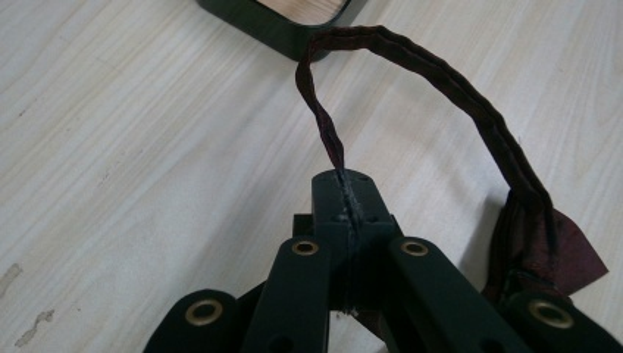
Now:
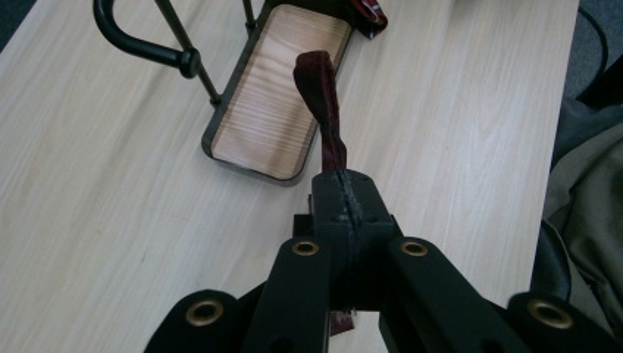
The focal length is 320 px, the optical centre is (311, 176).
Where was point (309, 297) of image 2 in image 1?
on the gripper
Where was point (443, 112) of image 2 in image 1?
[561, 21]
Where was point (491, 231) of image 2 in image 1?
[618, 209]
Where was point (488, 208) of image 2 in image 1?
[616, 172]
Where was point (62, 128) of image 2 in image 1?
out of view
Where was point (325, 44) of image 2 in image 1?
out of view
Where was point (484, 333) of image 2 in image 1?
on the gripper
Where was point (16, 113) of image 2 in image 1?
out of view
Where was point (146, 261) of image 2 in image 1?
[27, 116]
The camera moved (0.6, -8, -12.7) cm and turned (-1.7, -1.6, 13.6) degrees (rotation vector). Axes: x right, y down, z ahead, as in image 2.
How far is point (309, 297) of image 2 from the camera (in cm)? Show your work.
Match in image 1: it moves with the camera, so can't triangulate
Estimated depth ≈ 5.9 cm
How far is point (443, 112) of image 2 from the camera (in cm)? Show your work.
Match in image 1: (561, 21)
Lens distortion: small
With the camera's turn undone = (561, 21) rotated by (1.7, 1.6, -13.6) degrees = (534, -52)
Disparity in y = -52 - 112 = -164 px
Pixels from centre = -52 - 176 = -228 px
Depth = (focal length · move down - pixels from centre · move ahead) / disparity = (320 · (-8) - (-228) · (-12.7)) / (-164) = (-2560 - 2895.6) / (-164) = -5455.6 / (-164) = 33.3 cm
